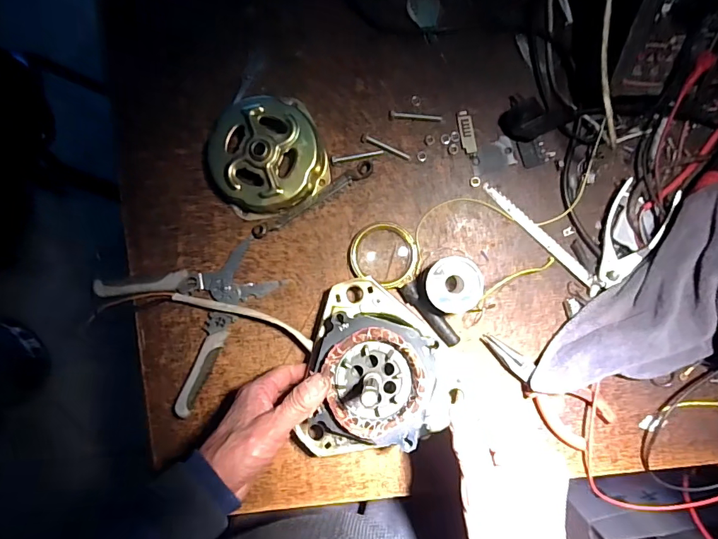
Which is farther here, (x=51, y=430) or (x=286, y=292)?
(x=51, y=430)

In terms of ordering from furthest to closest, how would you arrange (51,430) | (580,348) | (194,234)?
1. (51,430)
2. (194,234)
3. (580,348)

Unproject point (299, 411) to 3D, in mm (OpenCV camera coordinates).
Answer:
(-49, 118, 363)

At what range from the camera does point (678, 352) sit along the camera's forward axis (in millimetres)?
412

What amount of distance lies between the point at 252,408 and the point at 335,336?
9.3 centimetres

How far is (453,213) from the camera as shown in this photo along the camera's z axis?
0.46m

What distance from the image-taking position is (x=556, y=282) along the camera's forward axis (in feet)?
1.48

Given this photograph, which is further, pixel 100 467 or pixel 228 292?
pixel 100 467

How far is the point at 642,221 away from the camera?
445mm

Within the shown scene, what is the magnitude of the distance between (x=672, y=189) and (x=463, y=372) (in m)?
0.28

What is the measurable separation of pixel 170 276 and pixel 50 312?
1244mm

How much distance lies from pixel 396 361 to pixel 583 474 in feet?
0.79

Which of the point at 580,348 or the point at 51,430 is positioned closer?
the point at 580,348

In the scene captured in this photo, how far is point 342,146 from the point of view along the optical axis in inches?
18.43

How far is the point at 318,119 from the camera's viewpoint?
46.9 centimetres

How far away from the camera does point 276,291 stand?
47.0 cm

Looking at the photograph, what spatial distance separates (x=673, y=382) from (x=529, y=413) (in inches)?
5.69

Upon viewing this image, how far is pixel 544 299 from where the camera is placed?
0.45 meters

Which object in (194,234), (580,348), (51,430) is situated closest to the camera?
(580,348)

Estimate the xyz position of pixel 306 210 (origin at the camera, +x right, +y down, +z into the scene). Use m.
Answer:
(-0.056, -0.063, 0.468)

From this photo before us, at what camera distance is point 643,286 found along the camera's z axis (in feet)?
1.38

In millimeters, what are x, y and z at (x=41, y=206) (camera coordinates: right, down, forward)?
(-1030, -204, 1424)

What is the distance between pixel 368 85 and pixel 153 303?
0.33 m
